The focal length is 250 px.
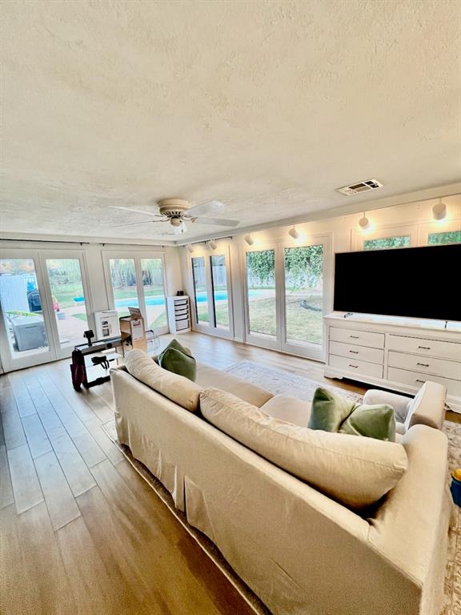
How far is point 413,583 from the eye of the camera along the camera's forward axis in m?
0.68

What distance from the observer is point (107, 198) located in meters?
2.48

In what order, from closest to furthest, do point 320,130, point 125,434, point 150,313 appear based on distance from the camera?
point 320,130 → point 125,434 → point 150,313

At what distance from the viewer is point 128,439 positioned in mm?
2201

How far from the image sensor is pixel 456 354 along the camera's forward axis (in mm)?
2541

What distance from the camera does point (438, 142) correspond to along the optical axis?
5.53 feet

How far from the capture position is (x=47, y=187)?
212 centimetres

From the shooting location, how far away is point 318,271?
13.0 feet

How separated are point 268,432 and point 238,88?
1.56 m

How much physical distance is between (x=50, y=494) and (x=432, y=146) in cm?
377

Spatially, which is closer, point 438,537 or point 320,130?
point 438,537

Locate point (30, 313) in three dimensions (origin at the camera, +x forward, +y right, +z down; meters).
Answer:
(4.46, -3.62, 0.11)

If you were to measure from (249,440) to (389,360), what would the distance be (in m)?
2.56

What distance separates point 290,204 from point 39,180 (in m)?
2.65

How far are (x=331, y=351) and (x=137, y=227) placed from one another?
3.66 m

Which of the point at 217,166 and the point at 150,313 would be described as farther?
the point at 150,313

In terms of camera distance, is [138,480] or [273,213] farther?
[273,213]

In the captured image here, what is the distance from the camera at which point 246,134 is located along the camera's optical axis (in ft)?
4.77

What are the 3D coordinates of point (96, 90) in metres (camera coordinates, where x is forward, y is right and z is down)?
(1.05, -0.57, -0.93)

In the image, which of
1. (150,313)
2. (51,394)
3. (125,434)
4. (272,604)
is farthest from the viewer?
(150,313)

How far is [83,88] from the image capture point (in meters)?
1.04

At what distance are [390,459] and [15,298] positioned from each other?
18.1 feet

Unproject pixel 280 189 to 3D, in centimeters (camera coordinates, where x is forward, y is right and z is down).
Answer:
(254, 52, -122)
